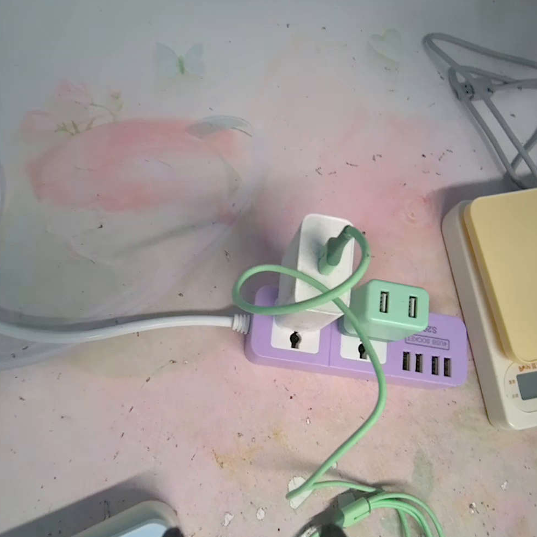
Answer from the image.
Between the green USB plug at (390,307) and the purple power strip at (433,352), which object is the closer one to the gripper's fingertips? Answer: the green USB plug
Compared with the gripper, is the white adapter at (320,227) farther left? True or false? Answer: false
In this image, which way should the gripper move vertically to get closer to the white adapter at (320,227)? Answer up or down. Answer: up
